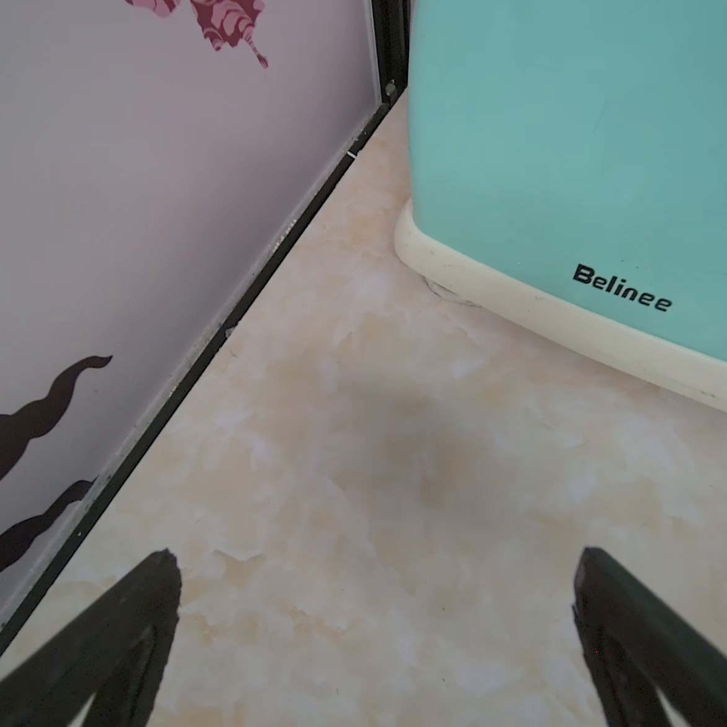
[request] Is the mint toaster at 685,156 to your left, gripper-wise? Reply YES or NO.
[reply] NO
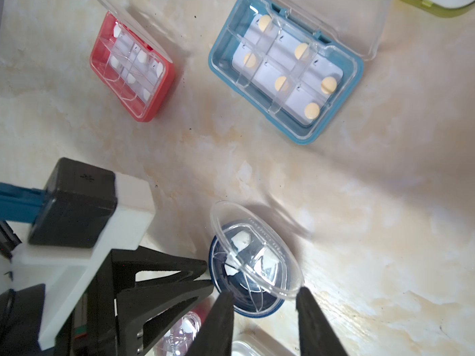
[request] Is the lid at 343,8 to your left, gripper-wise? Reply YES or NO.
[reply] NO
